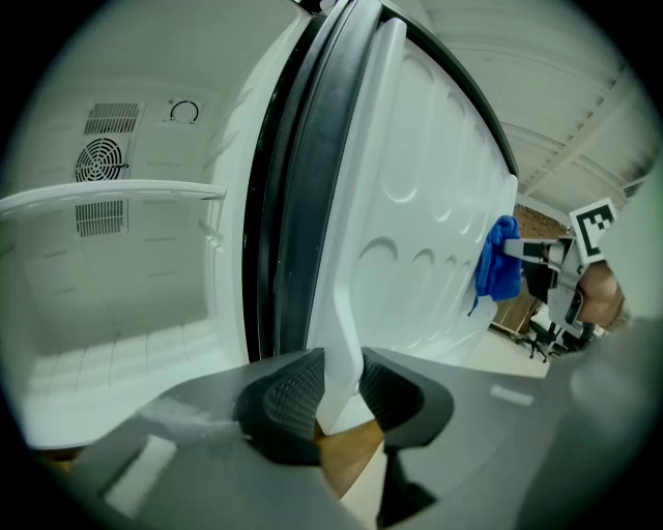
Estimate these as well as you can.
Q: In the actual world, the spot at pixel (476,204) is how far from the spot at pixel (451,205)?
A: 6.8 centimeters
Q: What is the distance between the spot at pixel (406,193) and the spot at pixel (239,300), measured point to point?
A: 16.2 centimeters
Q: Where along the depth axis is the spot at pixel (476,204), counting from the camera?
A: 15.5 centimeters
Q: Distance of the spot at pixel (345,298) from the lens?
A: 10.9 centimeters
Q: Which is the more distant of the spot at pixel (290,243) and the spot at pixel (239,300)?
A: the spot at pixel (239,300)
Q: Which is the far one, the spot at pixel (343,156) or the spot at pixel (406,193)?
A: the spot at pixel (406,193)
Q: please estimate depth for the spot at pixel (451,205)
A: 13.5 centimeters
